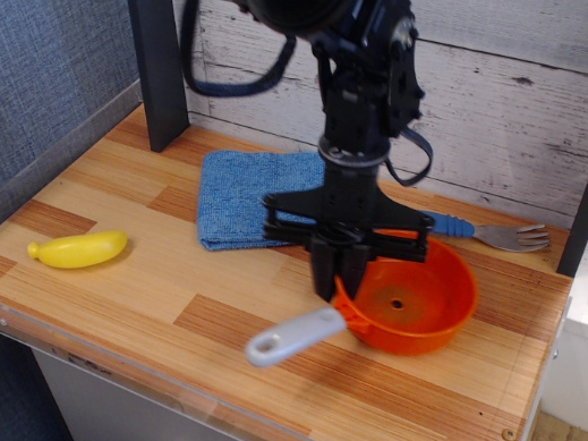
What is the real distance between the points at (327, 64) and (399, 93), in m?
0.041
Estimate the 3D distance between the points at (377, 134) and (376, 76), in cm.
3.1
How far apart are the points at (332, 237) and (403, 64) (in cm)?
11.8
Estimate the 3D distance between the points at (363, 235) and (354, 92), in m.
0.093
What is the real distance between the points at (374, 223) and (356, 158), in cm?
4.8
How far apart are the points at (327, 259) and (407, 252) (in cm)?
4.8
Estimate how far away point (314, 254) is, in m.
0.420
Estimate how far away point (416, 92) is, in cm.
37.0
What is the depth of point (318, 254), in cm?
42.0
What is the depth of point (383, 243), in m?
0.417
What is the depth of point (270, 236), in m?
0.430
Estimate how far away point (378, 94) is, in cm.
35.3
